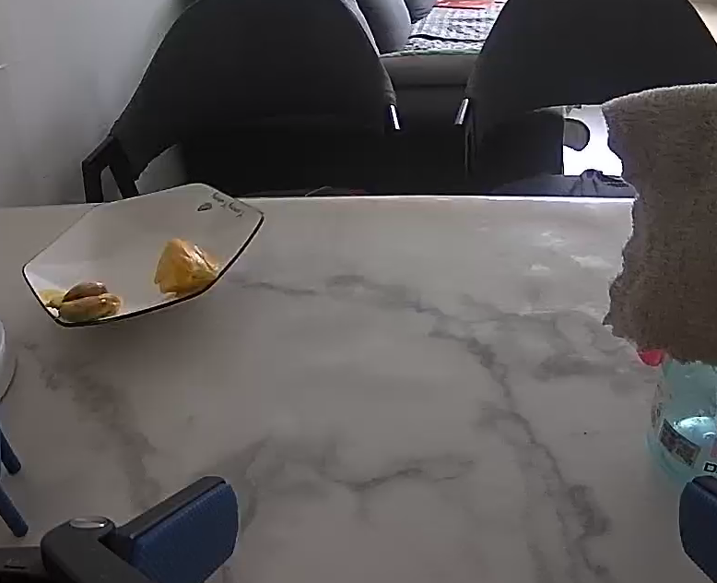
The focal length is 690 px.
How far away does point 283,15 sit from the point where this was shot? In m, please. No need to be exact. Digits only. 1.07
How far away does point 11,136 sit from the point where this was shot? In m, please. No need to be exact. Digits only. 0.89
How far away does point 363,56 sit from the point where this was shot? In m, please. No need to be exact. Digits only. 1.05
